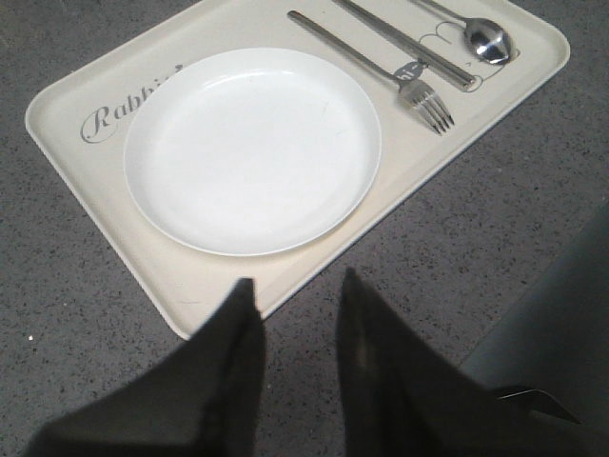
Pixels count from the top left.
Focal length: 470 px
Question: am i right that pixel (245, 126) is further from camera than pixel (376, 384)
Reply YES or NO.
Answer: YES

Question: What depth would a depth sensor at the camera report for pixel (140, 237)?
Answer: Maybe 32.1cm.

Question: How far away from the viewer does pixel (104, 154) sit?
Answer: I'd estimate 35.9cm.

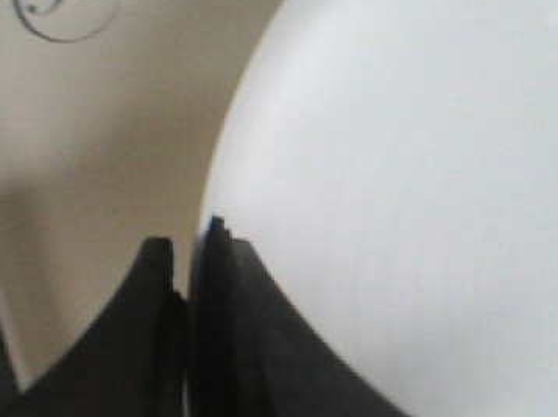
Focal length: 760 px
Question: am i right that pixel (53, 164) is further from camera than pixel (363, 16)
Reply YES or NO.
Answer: YES

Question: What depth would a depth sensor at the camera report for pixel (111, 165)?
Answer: Maybe 19.4cm.

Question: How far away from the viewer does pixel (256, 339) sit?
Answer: I'd estimate 9.0cm.

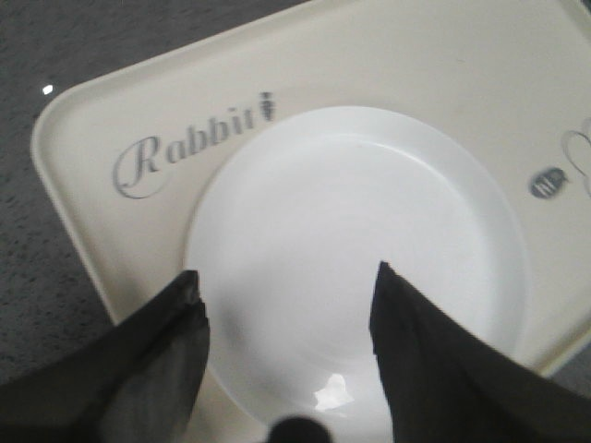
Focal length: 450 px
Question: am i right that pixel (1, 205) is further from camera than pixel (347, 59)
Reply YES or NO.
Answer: NO

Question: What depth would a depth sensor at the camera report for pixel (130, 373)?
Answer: Maybe 7.1cm.

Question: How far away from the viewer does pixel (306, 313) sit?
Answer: I'd estimate 23.4cm.

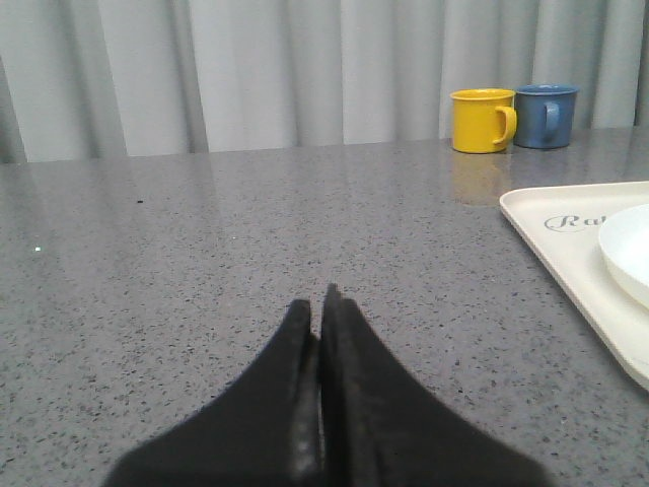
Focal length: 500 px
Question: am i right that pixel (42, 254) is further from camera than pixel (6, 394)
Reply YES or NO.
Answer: YES

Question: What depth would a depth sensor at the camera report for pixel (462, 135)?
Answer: Maybe 62.0cm.

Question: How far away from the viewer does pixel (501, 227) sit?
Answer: I'd estimate 39.9cm.

